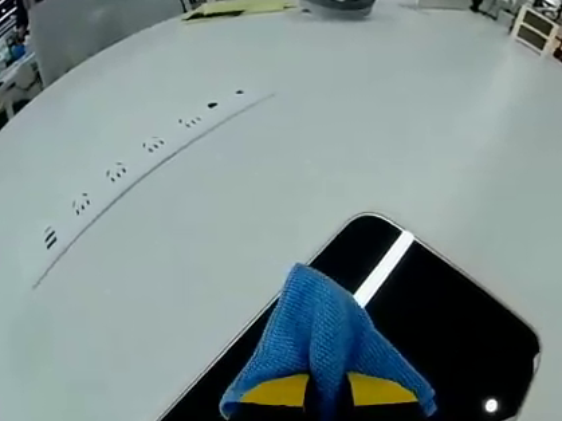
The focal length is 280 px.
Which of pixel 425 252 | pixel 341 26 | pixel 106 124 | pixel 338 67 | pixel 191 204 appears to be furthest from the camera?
pixel 341 26

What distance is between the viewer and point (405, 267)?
0.156m

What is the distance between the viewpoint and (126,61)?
1.428 ft

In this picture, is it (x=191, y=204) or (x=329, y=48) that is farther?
(x=329, y=48)

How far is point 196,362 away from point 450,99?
0.365 m

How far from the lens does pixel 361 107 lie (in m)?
0.263

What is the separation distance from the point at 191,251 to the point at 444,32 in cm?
72.3

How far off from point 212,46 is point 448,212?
424 mm

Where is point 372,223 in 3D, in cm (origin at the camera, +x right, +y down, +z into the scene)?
(5.8, 0.8, 17.6)

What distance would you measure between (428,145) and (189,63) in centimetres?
33.9

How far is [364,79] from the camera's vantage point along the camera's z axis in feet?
0.988

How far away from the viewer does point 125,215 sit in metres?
0.196

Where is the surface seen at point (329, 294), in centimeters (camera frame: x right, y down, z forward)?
(2.1, 3.6, 11.8)

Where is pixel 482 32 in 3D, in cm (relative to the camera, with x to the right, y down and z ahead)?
(61.4, -62.4, 61.6)

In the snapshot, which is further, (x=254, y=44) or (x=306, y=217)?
(x=254, y=44)

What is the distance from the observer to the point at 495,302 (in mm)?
135

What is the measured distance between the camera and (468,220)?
0.179 meters

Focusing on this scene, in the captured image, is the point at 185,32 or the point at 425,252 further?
the point at 185,32

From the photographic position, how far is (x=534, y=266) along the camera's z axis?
5.94 inches

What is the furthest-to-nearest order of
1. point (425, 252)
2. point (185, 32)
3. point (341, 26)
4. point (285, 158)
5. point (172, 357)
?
point (185, 32) > point (341, 26) > point (285, 158) > point (425, 252) > point (172, 357)

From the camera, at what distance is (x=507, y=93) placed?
0.323 metres

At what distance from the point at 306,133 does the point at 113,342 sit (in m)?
0.215

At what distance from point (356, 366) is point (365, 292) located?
0.053 m
